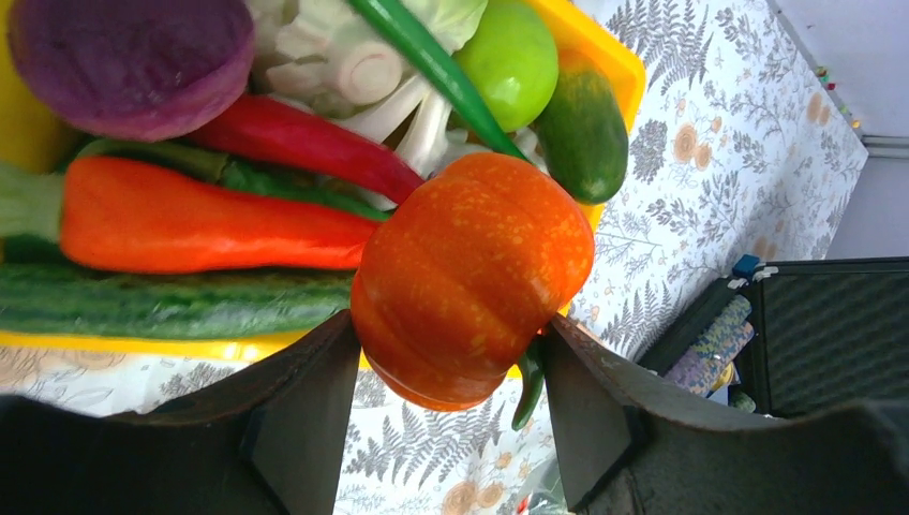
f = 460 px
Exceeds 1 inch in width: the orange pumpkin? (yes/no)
yes
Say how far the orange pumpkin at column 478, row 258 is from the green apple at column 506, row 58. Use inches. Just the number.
6.8
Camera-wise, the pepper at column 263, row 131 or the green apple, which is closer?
pepper
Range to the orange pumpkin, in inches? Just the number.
4.6
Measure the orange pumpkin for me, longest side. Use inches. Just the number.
3.0
